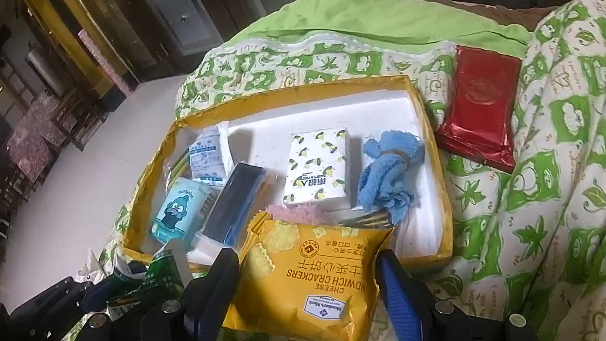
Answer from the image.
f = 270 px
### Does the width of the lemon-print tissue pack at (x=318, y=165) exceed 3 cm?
yes

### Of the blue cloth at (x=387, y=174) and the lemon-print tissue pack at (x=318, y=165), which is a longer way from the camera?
Farther: the lemon-print tissue pack

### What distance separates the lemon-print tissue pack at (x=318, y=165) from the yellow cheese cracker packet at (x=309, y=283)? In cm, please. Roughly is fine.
Approximately 14 cm.

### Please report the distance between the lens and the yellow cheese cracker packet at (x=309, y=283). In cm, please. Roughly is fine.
The yellow cheese cracker packet at (x=309, y=283) sits about 10 cm away.

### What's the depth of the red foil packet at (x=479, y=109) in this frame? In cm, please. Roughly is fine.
Approximately 20 cm.

